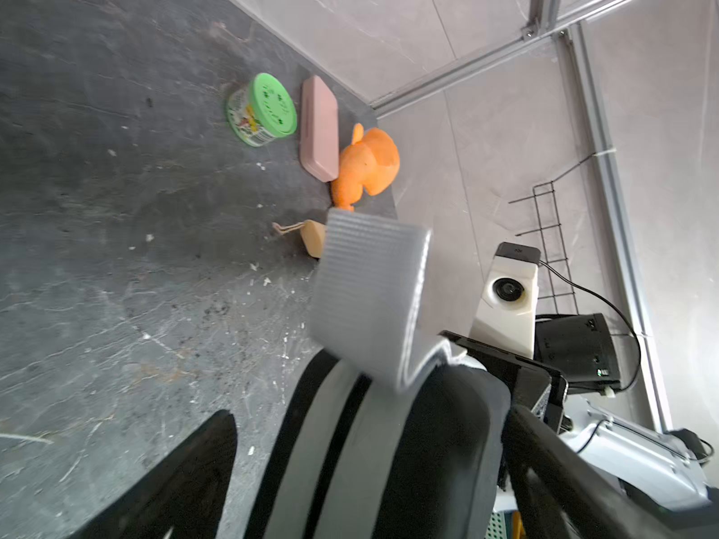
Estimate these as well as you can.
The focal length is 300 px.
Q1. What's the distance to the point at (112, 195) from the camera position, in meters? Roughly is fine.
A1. It's about 0.25 m away.

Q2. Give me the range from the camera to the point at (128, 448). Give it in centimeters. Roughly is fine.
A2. That's 23 cm.

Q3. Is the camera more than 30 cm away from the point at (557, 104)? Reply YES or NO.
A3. YES

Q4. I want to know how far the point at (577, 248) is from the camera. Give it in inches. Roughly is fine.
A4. Roughly 27 in.

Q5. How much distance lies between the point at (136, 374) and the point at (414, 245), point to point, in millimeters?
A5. Estimated: 272 mm.

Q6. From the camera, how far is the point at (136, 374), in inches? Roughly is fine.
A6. Estimated at 10 in.

